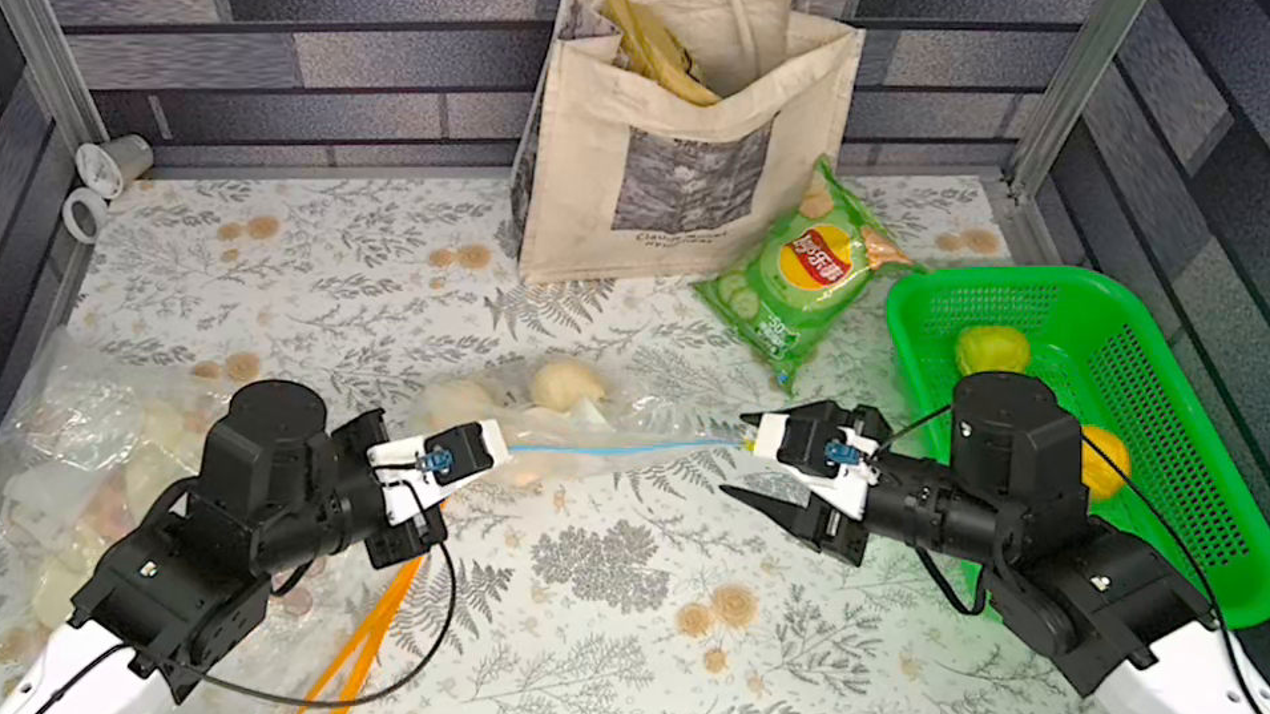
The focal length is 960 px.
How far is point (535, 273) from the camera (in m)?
1.122
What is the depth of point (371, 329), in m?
1.083
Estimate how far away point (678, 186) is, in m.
0.981
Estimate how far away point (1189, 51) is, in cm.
97.3
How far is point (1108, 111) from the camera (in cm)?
111.3
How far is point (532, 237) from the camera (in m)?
1.083
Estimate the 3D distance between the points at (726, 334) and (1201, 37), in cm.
55.0
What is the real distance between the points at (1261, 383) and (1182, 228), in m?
0.180
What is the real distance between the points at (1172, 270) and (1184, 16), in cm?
25.9
